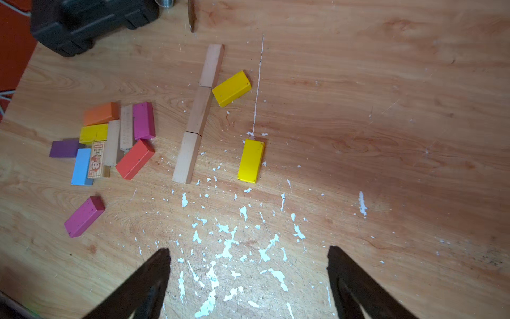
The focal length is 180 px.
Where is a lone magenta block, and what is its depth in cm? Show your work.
Pixel: (84, 217)
Edges: (77, 209), (92, 223)
Size in pixels = √((92 - 77)² + (223 - 209)²) = 21 px
Real size ≈ 3.2 cm
Depth = focal length · real size / size in pixels = 180 · 3.2 / 21 = 27.4 cm
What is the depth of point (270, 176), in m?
0.266
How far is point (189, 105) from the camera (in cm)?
31.6
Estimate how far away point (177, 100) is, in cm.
32.4
